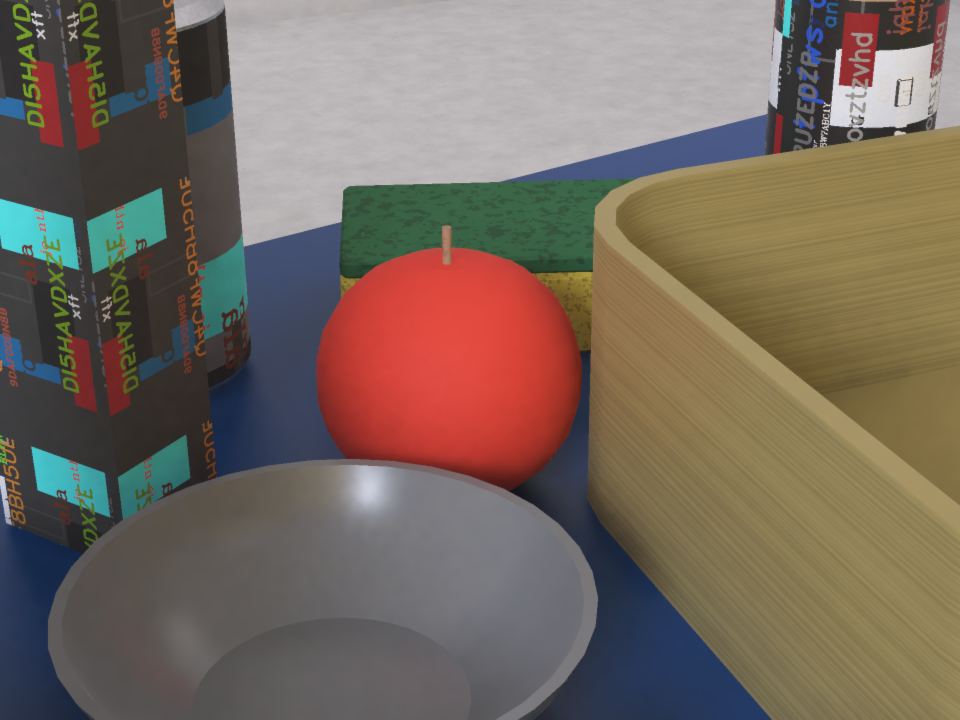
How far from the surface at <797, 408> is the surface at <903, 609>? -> 48 mm
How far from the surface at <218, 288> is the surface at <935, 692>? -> 267 mm
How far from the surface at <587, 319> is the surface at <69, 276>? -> 192 mm
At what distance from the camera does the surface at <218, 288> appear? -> 508 mm
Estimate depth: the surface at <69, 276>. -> 402 mm
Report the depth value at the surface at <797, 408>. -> 345 mm
